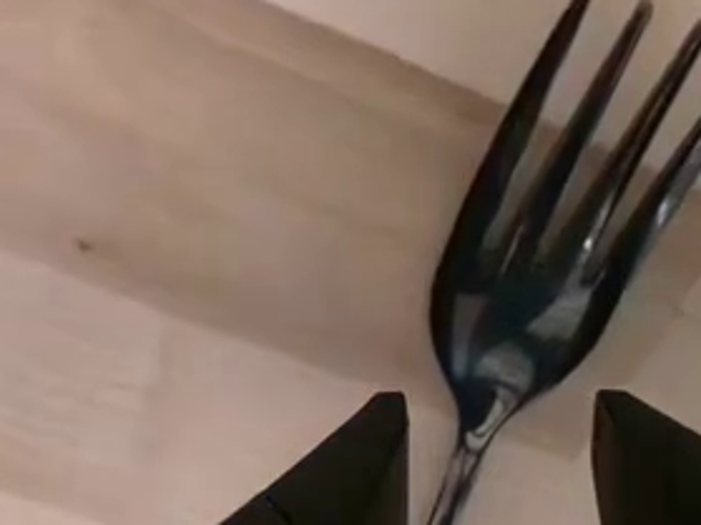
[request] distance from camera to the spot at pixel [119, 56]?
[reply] 9cm
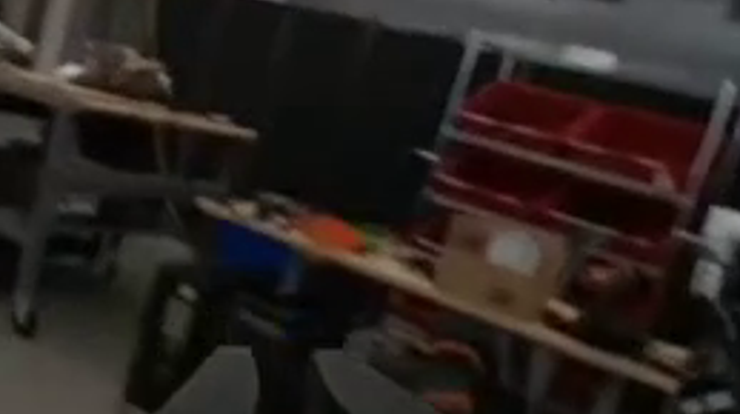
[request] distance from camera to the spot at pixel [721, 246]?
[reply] 260cm
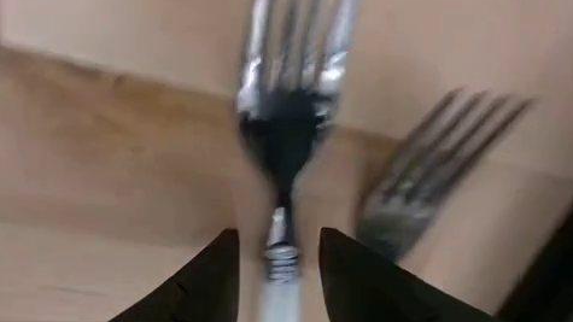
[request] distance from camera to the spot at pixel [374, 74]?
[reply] 10cm
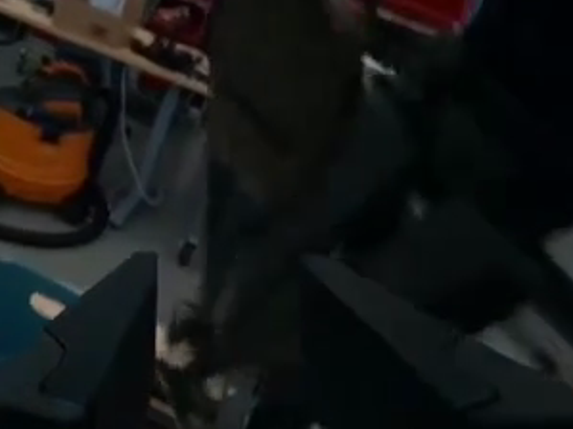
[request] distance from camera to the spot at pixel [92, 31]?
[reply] 252cm
